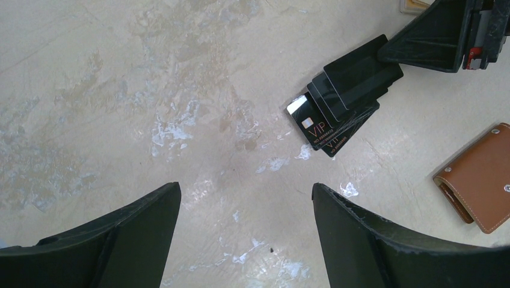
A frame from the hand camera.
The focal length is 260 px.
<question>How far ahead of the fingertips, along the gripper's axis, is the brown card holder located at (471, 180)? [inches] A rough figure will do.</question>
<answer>3 inches.</answer>
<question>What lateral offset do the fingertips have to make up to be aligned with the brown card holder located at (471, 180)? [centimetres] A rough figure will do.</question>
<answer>25 centimetres right.</answer>
